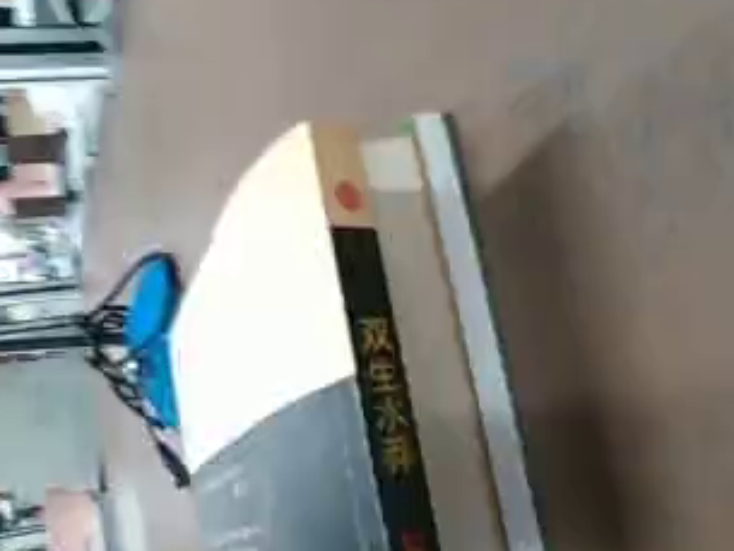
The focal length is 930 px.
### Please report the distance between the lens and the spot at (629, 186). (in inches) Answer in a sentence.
The spot at (629, 186) has a depth from the camera of 6.6in.

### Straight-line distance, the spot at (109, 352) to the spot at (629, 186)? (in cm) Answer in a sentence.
The Euclidean distance from the spot at (109, 352) to the spot at (629, 186) measures 63.1cm.

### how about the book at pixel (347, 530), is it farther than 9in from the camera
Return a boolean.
False

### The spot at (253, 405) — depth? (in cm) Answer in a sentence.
In camera coordinates, the spot at (253, 405) has a depth of 21.2cm.

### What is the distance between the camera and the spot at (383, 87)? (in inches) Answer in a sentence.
The spot at (383, 87) is at a depth of 10.8in.

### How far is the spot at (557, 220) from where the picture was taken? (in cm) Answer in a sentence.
From where the picture was taken, the spot at (557, 220) is about 19.1cm away.

